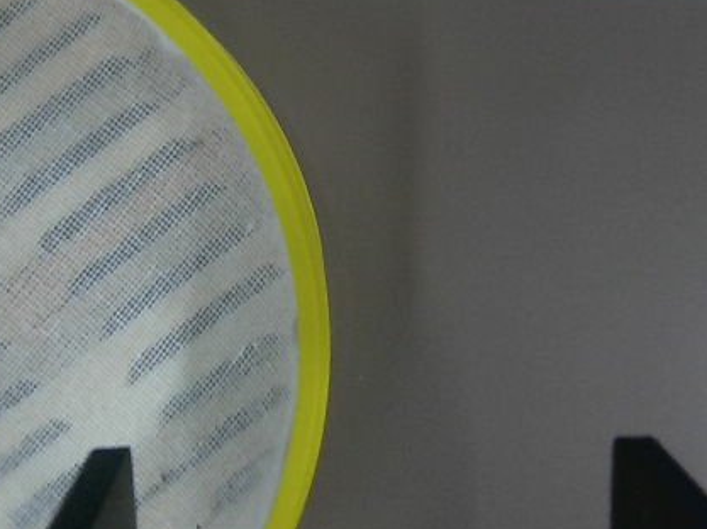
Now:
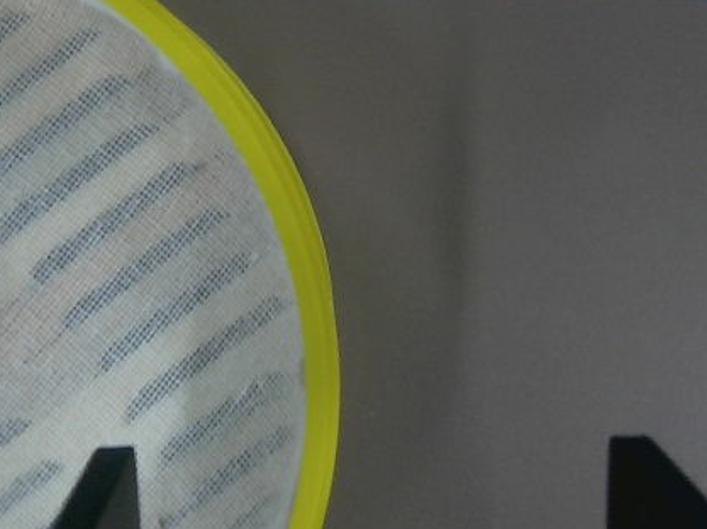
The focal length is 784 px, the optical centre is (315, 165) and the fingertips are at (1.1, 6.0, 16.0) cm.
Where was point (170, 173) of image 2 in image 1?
[170, 149]
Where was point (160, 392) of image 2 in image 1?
[161, 354]
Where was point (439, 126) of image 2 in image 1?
[425, 105]
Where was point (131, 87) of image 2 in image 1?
[133, 67]
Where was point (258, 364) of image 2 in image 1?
[253, 327]
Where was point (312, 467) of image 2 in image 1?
[304, 422]
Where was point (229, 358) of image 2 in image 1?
[226, 322]
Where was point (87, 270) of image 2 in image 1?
[92, 240]
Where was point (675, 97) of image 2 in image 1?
[647, 78]
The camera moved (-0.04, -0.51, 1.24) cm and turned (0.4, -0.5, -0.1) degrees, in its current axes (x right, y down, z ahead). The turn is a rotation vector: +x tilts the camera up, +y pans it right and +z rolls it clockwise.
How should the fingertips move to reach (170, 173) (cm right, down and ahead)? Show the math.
Match in image 1: (170, 149)
Lens distortion: small
Without the rotation = (170, 149) rotated by (-0.4, 0.5, 0.1) degrees = (177, 154)
Disparity in y = 154 - 173 = -19 px
Pixels from centre = 154 - 165 = -11 px
Depth = (focal length × move down - pixels from centre × move ahead) / disparity = (784 × (-0.51) - (-11) × 1.24) / (-19) = (-399.84 - (-13.64)) / (-19) = -386.2 / (-19) = 20.3 cm
Right of the camera = (x - centre x) × depth / focal length = (170 - 315) × 20.3 / 784 = -3.8 cm
Down from the camera = (y - centre y) × depth / focal length = (173 - 165) × 20.3 / 784 = 0.2 cm
Offset = (right, down, depth) - fingertips = (-3.8, 0.2, 20.3) - (1.1, 6.0, 16.0) = (-4.9, -5.8, 4.3) cm
Would the fingertips close on that exact spot? no
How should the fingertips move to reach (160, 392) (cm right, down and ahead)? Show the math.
Match in image 1: (161, 354)
Lens distortion: small
Without the rotation = (161, 354) rotated by (-0.4, 0.5, 0.1) degrees = (168, 359)
Disparity in y = 359 - 392 = -33 px
Pixels from centre = 359 - 165 = 194 px
Depth = (focal length × move down - pixels from centre × move ahead) / disparity = (784 × (-0.51) - 194 × 1.24) / (-33) = (-399.84 - 240.56) / (-33) = -640.4 / (-33) = 19.4 cm
Right of the camera = (x - centre x) × depth / focal length = (160 - 315) × 19.4 / 784 = -3.8 cm
Down from the camera = (y - centre y) × depth / focal length = (392 - 165) × 19.4 / 784 = 5.6 cm
Offset = (right, down, depth) - fingertips = (-3.8, 5.6, 19.4) - (1.1, 6.0, 16.0) = (-4.9, -0.4, 3.4) cm
Would the fingertips close on that exact spot? no
